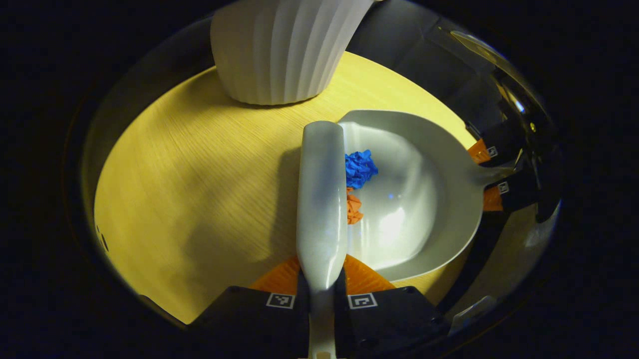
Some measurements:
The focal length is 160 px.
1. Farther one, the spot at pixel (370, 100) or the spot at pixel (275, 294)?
Between the spot at pixel (370, 100) and the spot at pixel (275, 294), the one lying at greater depth is the spot at pixel (370, 100).
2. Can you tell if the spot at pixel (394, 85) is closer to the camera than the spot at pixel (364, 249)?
Nope
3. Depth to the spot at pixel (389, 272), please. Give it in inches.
By my estimate, the spot at pixel (389, 272) is 5.6 inches from the camera.
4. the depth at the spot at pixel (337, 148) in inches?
The distance from the camera to the spot at pixel (337, 148) comes out to 5.0 inches.
